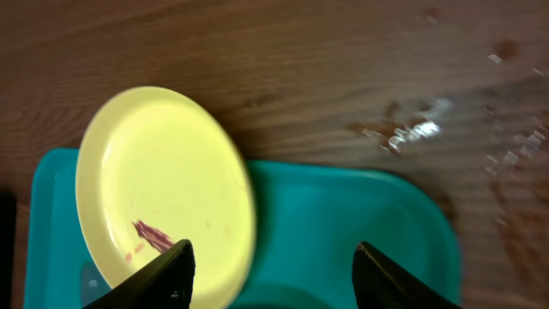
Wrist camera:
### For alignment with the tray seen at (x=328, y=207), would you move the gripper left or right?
right

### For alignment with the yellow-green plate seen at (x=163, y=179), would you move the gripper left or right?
left

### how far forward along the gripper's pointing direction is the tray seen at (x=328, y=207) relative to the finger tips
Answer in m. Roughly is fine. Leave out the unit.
0.09

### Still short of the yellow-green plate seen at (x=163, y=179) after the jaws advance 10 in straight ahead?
nope

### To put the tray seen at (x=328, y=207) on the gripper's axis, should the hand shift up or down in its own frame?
down

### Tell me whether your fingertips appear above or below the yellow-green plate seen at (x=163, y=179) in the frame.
below

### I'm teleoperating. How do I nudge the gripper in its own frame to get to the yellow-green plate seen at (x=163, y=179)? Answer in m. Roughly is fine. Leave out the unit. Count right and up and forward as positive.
(-0.10, -0.05, 0.14)

